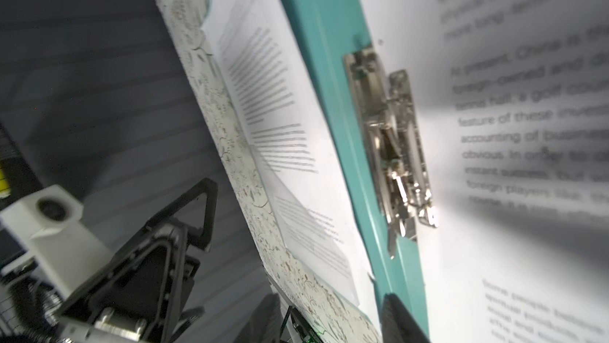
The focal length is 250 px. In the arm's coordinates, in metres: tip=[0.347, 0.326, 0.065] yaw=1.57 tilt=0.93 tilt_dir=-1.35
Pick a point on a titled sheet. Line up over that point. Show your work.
Titled sheet: at (543, 49)
Where the gripper would land: (425, 226)
Offset right in the picture ≈ 0.015 m
Offset up in the picture ≈ 0.081 m
Picture right, in the arm's axes = (cos(yaw), sin(yaw)) = (cos(1.57), sin(1.57)) = (0.001, 1.000)
Picture up, in the arm's axes = (-sin(yaw), cos(yaw)) = (-1.000, 0.001)
Move = offset right * picture right + offset up * picture up = 0.015 * (0.001, 1.000) + 0.081 * (-1.000, 0.001) = (-0.081, 0.015) m
Goal = tip + move = (0.347, 0.326) + (-0.081, 0.015) = (0.266, 0.341) m
Length of the move = sqrt((-0.081)^2 + 0.015^2) = 0.082 m
Lined up to begin with (within 0.02 m)? 0.082 >= 0.02, so no
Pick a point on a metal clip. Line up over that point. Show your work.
Metal clip: at (384, 105)
Where the gripper would land: (425, 226)
Offset right in the picture ≈ -0.034 m
Offset up in the picture ≈ 0.049 m
Picture right, in the arm's axes = (cos(yaw), sin(yaw)) = (cos(1.57), sin(1.57)) = (0.001, 1.000)
Picture up, in the arm's axes = (-sin(yaw), cos(yaw)) = (-1.000, 0.001)
Move = offset right * picture right + offset up * picture up = -0.034 * (0.001, 1.000) + 0.049 * (-1.000, 0.001) = (-0.049, -0.034) m
Goal = tip + move = (0.347, 0.326) + (-0.049, -0.034) = (0.298, 0.292) m
Length of the move = sqrt((-0.049)^2 + (-0.034)^2) = 0.060 m
Lined up to begin with (within 0.02 m)? 0.060 >= 0.02, so no
